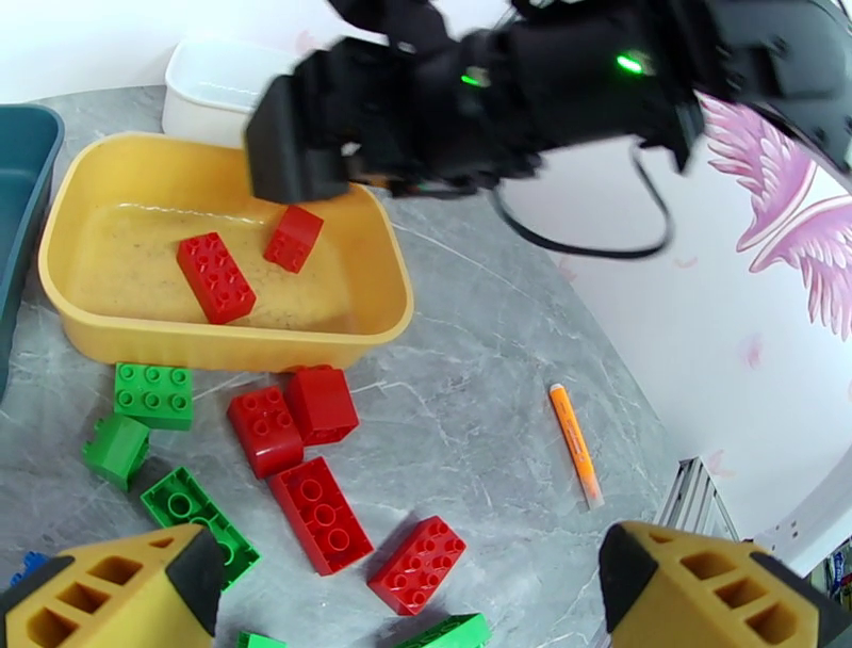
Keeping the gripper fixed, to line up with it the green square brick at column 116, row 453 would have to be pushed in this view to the right.
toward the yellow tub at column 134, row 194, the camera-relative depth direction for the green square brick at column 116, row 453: farther
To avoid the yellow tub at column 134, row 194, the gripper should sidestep right.
